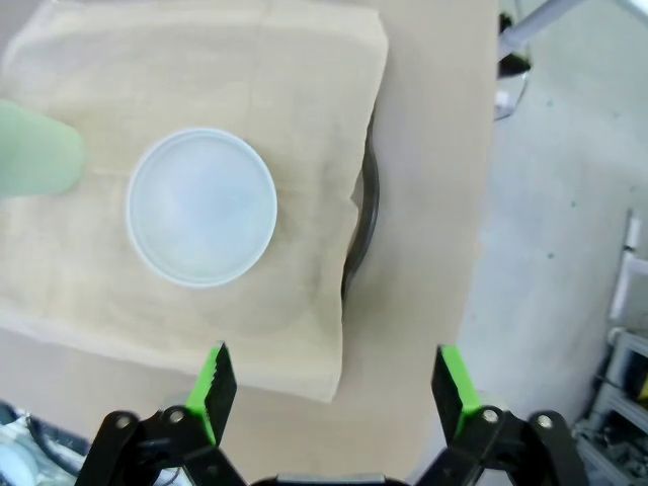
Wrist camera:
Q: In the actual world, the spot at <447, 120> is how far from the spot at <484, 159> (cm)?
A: 4.9
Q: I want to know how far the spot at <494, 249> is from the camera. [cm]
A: 122.7
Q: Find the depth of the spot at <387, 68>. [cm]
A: 29.4
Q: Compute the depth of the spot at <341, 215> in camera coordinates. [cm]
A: 29.5
